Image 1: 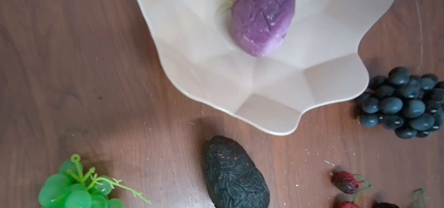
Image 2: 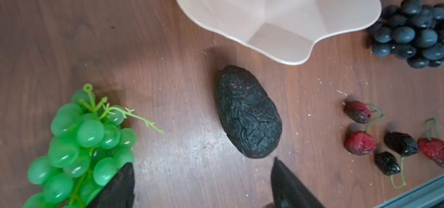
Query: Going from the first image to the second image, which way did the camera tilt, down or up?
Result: down
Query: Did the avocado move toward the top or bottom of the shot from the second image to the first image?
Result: bottom
